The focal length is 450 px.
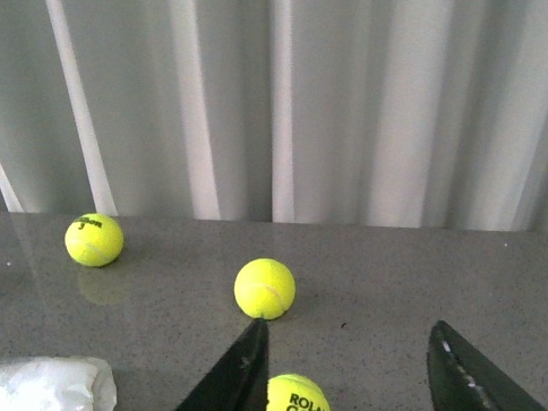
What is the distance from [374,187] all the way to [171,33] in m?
0.364

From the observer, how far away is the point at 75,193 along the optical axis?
77.1cm

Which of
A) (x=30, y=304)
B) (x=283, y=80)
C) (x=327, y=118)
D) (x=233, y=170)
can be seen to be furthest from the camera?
(x=233, y=170)

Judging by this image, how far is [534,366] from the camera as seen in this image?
0.441m

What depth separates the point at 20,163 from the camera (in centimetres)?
72.1

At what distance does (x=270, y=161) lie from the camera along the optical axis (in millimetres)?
715

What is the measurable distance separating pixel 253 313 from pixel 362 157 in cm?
32.2

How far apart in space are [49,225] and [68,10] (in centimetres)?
31.9

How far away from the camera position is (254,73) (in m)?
0.650

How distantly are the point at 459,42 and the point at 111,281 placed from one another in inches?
21.71

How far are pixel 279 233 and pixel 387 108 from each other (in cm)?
24.5

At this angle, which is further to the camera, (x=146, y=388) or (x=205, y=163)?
(x=205, y=163)

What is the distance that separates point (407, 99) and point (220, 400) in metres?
0.608

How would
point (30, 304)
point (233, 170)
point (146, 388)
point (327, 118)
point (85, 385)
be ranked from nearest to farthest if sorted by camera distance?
point (85, 385) → point (146, 388) → point (30, 304) → point (327, 118) → point (233, 170)

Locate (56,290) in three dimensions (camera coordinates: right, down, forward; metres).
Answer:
(-0.269, 0.106, 0.570)

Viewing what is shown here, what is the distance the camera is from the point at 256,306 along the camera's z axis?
48.8 centimetres

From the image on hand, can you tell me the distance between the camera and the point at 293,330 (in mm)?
499

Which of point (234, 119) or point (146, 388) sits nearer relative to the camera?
point (146, 388)

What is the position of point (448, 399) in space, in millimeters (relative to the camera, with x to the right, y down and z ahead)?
(35, 39, 87)

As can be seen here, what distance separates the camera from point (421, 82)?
0.601 metres

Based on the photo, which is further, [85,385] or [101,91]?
[101,91]

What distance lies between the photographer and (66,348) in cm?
47.9

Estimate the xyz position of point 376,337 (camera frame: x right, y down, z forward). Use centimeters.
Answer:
(11.3, 14.6, 48.4)
